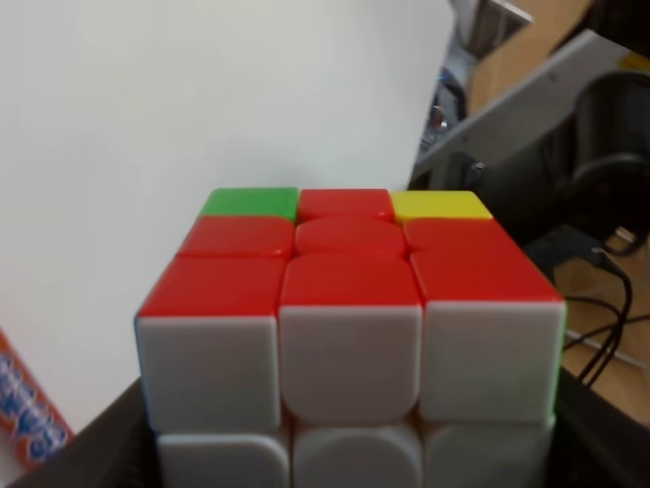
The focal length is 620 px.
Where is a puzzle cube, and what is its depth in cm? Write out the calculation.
Pixel: (332, 456)
Edges: (294, 455), (421, 455)
Span in the image = 421 - 294 = 127 px
Real span ≈ 1.7 cm
Distance = focal length * real span / span in the image = 620 * 1.7 / 127 = 8.3 cm
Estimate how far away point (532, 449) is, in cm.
8.1
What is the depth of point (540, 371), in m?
0.080
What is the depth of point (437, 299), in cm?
7.8
